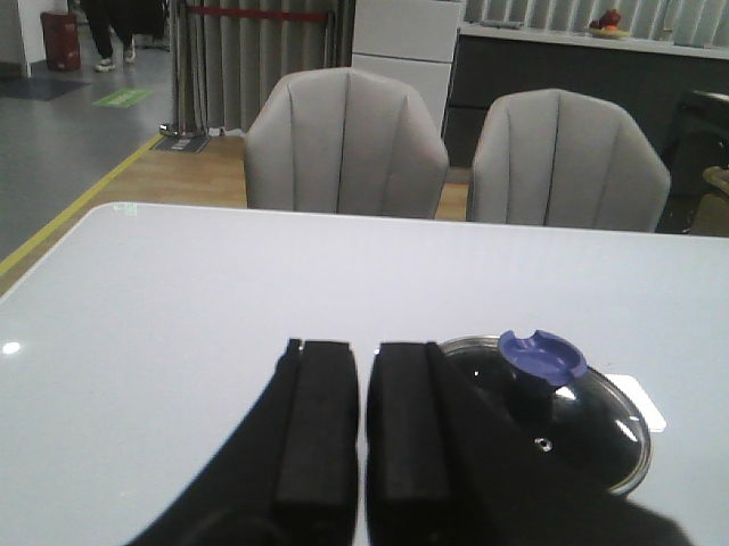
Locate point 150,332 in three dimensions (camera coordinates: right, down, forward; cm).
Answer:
(-22.9, 9.1, 59.9)

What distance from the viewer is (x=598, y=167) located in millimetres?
1399

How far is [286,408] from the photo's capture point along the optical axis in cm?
9.1

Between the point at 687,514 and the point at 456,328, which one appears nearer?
the point at 687,514

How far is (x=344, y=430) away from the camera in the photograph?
8.7cm

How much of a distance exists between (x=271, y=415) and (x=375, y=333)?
21.89 inches

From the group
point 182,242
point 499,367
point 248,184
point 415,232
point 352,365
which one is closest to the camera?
point 352,365

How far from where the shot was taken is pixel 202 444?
0.466 m

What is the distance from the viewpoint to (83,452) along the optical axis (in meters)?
0.446

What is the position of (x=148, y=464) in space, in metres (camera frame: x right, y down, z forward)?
(-0.170, 0.171, 0.442)

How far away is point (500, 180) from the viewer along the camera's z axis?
1349 mm

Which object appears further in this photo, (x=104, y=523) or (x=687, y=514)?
(x=687, y=514)

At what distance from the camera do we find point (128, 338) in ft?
1.924

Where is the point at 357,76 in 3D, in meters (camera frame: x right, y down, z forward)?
(-0.021, -0.425, 1.392)

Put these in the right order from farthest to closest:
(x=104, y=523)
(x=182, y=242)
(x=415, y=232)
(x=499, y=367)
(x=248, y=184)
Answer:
(x=248, y=184) → (x=415, y=232) → (x=182, y=242) → (x=499, y=367) → (x=104, y=523)

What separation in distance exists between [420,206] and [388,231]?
1.508ft

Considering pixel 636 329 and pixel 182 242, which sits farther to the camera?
pixel 182 242

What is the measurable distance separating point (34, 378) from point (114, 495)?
0.171m

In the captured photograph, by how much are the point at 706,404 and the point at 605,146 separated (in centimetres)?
93.9

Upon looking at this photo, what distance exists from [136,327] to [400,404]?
1.873ft

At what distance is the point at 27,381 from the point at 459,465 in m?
0.550

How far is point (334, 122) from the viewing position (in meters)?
1.379

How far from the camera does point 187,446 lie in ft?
1.519
